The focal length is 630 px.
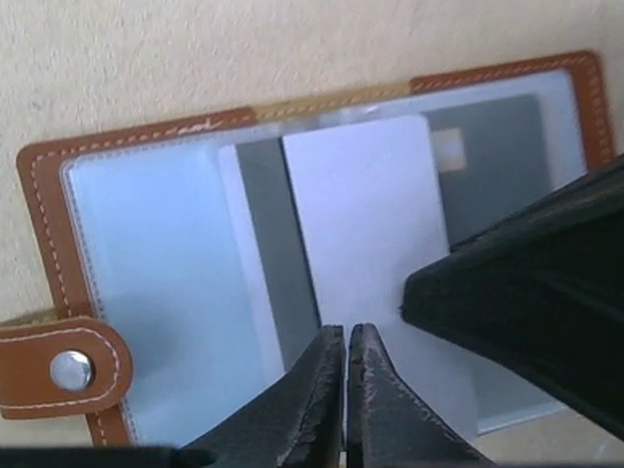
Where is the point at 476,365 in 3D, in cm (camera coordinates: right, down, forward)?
(4.7, 3.8, 17.6)

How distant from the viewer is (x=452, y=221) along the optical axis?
17.3 cm

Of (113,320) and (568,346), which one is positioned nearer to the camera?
(568,346)

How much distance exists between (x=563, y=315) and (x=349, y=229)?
63 millimetres

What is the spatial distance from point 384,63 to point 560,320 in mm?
86

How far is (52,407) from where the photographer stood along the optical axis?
150 mm

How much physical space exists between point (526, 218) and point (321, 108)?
2.65 inches

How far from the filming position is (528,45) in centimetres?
17.7

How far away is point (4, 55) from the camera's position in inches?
6.39

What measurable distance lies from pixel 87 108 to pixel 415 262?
0.306ft

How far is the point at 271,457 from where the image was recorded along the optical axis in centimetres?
7.4

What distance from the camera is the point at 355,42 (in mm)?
171

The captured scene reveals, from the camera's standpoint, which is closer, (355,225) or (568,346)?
(568,346)

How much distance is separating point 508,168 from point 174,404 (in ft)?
0.365

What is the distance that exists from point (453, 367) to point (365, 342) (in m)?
0.057

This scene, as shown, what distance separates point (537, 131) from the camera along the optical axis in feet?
0.581

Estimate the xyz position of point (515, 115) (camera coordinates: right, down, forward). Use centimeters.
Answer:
(5.9, -3.4, 17.6)

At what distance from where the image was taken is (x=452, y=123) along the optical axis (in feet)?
0.569

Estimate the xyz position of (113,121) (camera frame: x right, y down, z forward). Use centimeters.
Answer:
(-5.0, -2.9, 16.6)

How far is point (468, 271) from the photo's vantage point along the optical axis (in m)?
0.137

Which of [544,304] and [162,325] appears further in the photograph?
[162,325]
